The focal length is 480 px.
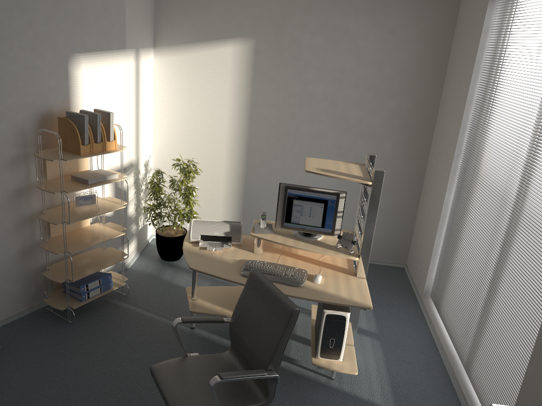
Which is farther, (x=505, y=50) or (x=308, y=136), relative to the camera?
(x=308, y=136)

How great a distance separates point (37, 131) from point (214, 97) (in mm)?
1925

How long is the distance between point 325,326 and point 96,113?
238cm

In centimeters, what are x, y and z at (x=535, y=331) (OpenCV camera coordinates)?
(151, 73, 274)

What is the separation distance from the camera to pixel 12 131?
353 cm

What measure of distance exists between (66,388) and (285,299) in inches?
69.4

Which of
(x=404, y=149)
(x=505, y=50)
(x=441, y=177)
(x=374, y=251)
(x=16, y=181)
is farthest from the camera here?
(x=374, y=251)

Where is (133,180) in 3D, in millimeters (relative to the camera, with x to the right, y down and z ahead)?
(-1379, -229, 4833)

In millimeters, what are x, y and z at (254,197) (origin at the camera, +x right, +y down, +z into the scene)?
(-184, -67, 5430)

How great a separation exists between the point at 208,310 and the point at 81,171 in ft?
5.23

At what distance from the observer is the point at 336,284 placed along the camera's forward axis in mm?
3450

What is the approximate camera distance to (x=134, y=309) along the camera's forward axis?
4.22 metres

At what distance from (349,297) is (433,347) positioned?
131cm

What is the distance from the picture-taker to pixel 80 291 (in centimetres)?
401

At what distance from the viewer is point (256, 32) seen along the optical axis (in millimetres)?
4866

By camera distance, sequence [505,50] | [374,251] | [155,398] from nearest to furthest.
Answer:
1. [155,398]
2. [505,50]
3. [374,251]

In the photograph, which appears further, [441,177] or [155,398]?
[441,177]

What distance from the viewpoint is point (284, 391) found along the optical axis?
3415 mm

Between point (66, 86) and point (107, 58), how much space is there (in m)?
0.47

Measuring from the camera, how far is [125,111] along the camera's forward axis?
441 centimetres

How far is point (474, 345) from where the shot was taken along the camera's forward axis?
3.57 metres

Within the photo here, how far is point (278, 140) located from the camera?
5.20 metres
